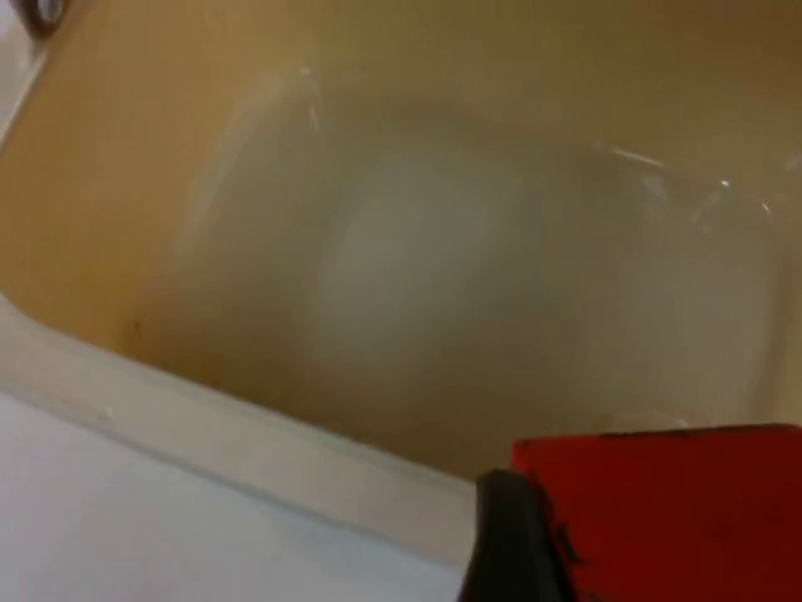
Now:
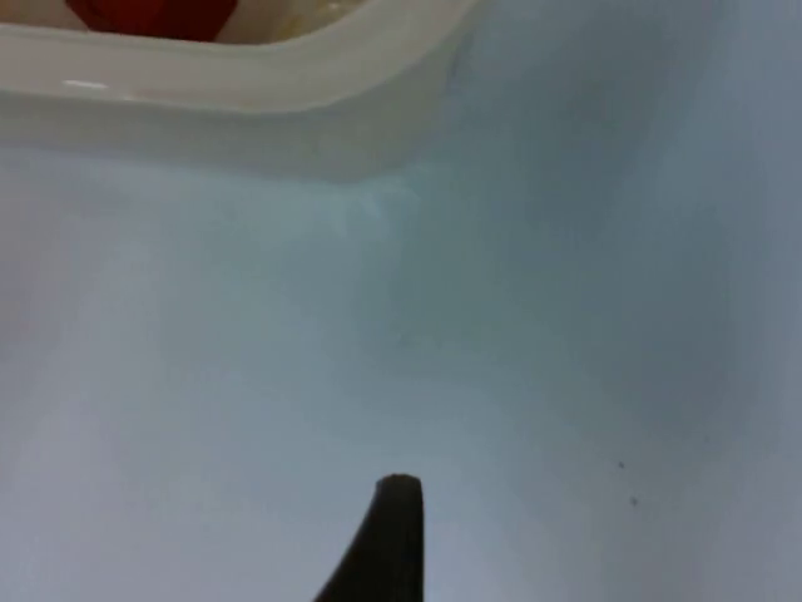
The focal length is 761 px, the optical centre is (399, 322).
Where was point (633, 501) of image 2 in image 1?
out of view
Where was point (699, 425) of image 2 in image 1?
out of view
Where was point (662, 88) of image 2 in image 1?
out of view
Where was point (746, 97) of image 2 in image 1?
out of view
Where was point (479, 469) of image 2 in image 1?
out of view
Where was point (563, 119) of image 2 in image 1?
out of view
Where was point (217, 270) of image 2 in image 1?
out of view
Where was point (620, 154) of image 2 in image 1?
out of view
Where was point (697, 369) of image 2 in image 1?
out of view
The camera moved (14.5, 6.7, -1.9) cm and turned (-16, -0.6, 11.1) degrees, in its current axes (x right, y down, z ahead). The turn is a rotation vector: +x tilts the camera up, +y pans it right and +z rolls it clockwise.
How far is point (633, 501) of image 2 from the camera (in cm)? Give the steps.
Same point in image 1: out of view, so can't triangulate
Depth ≈ 33.6 cm
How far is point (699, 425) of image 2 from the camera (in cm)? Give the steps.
Same point in image 1: out of view, so can't triangulate
Depth ≈ 33.8 cm
